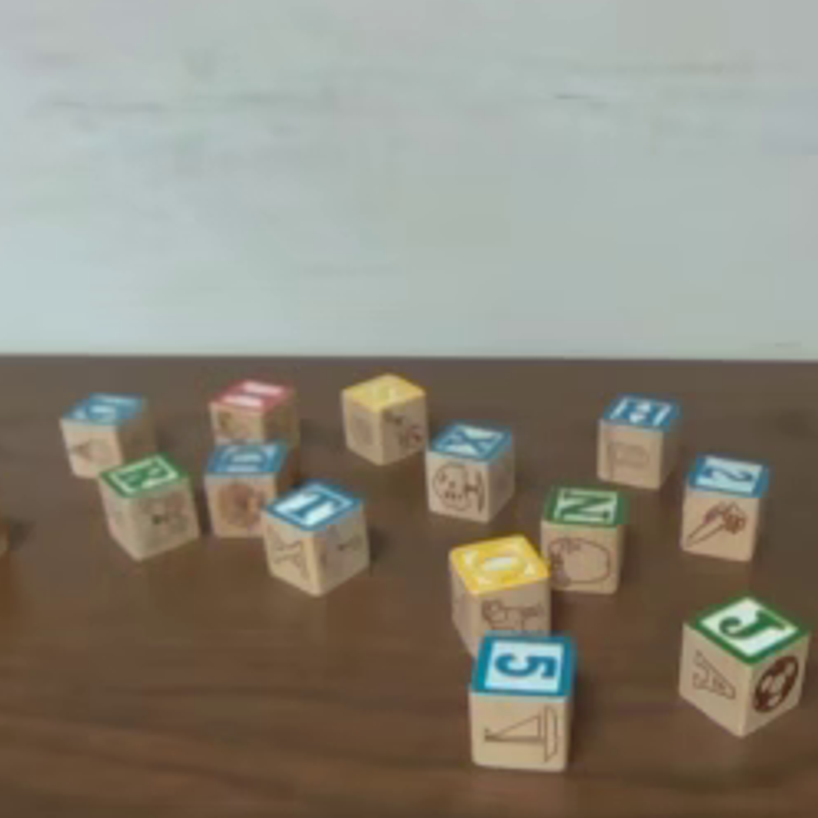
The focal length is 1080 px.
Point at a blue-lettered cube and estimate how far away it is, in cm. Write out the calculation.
Position in the image: (470, 473)
Edge pixels: (470, 423), (470, 519)
Span in pixels = 519 − 423 = 96 px
True span ≈ 4.1 cm
Depth = focal length × true span / span in pixels = 1080 × 4.1 / 96 = 46.1 cm
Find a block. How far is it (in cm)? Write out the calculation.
Position in the image: (743, 648)
Edge pixels: (743, 598), (743, 733)
Span in pixels = 733 − 598 = 135 px
True span ≈ 4.4 cm
Depth = focal length × true span / span in pixels = 1080 × 4.4 / 135 = 35.2 cm
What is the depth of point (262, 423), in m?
0.501
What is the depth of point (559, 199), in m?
0.572
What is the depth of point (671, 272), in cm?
58.8
